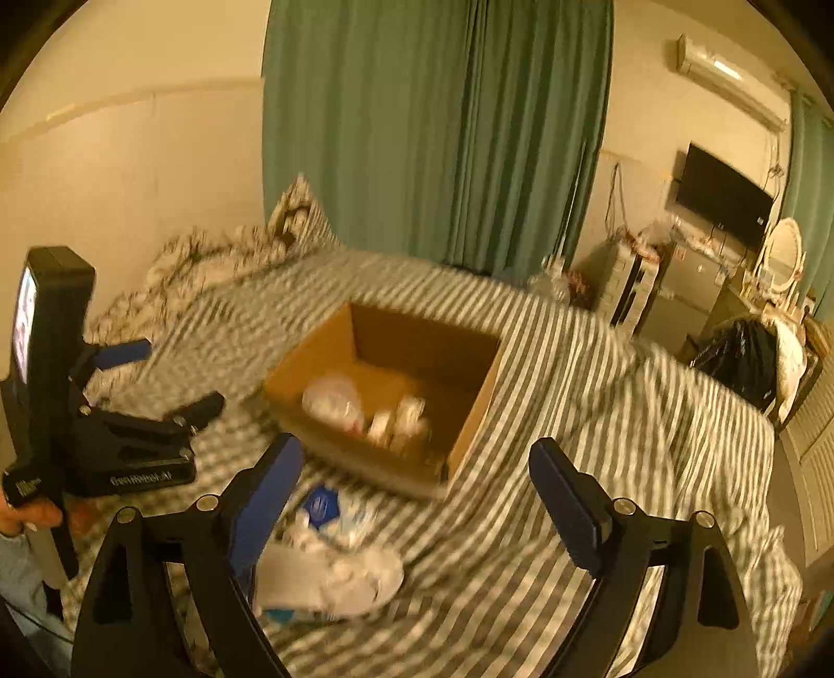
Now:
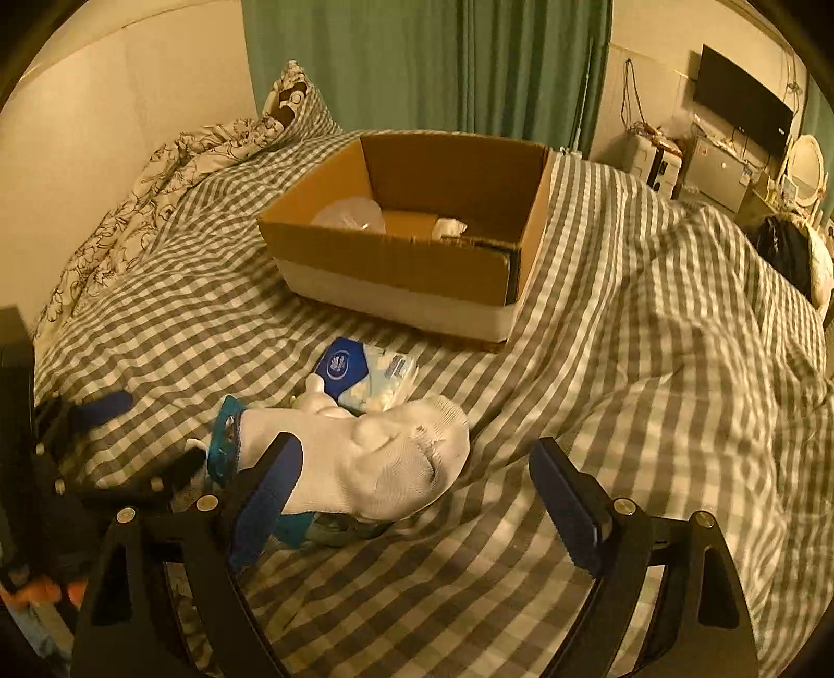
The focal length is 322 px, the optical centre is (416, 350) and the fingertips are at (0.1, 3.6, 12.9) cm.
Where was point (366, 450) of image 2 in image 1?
[336, 579]
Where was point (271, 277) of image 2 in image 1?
[268, 417]
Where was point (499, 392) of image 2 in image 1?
[432, 538]
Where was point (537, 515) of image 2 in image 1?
[438, 623]
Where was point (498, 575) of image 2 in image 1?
[411, 654]
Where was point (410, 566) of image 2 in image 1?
[360, 641]
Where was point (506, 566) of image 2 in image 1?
[417, 648]
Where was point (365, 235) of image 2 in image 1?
[343, 432]
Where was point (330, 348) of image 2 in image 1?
[313, 492]
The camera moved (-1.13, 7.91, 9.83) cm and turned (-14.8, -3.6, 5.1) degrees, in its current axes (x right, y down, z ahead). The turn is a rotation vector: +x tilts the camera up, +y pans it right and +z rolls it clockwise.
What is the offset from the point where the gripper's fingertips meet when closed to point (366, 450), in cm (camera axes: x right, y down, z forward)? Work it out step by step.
In image 1: (336, 579)
Lens distortion: too large to triangulate
Estimated depth ≈ 13.9 cm
Right of the camera ≈ -2.2 cm
Down from the camera ≈ 4.5 cm
Offset = (right, down, depth) − fingertips = (-2.2, 4.5, 13.9) − (0.1, 3.6, 12.9) = (-2.3, 0.9, 1.0) cm
Would the fingertips close on that exact spot? maybe
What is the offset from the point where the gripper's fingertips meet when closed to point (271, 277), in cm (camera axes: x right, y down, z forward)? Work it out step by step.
In image 1: (268, 417)
Lens distortion: too large to triangulate
Estimated depth ≈ 31.0 cm
Right of the camera ≈ -15.3 cm
Down from the camera ≈ -7.7 cm
Offset = (right, down, depth) − fingertips = (-15.3, -7.7, 31.0) − (0.1, 3.6, 12.9) = (-15.4, -11.3, 18.1) cm
Would the fingertips close on that exact spot? no
